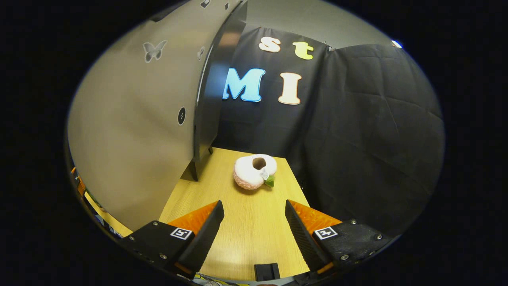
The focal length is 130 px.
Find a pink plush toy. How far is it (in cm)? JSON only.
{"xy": [254, 171], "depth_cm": 43.5}
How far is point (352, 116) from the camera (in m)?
0.597
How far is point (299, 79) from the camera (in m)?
0.798
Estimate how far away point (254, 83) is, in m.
0.773
